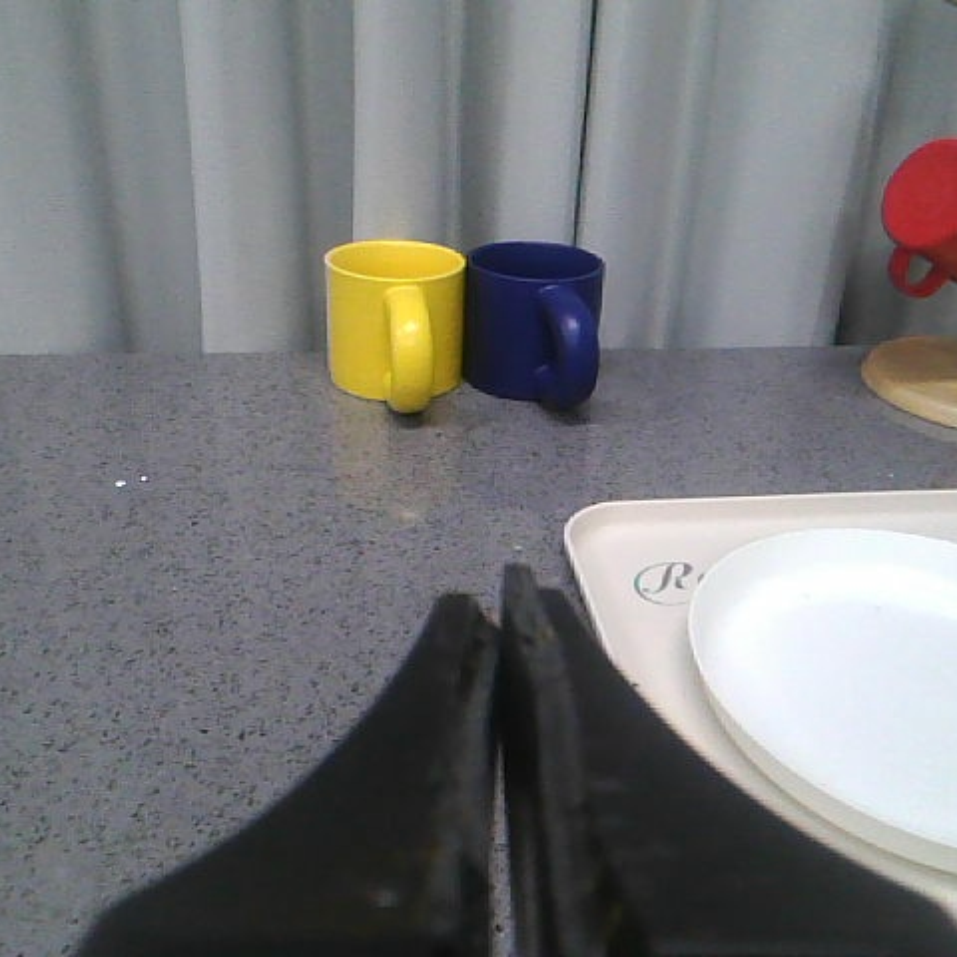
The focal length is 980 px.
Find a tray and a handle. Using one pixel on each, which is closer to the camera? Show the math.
Tray: at (638, 553), depth ~ 47.0 cm
Handle: at (407, 379), depth ~ 57.0 cm
Compare the depths: 47.0 < 57.0
Closer to the camera: tray
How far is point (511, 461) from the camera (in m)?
0.552
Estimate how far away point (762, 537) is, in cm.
48.7
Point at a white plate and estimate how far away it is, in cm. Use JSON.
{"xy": [926, 688], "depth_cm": 38.8}
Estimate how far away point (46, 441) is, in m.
0.551
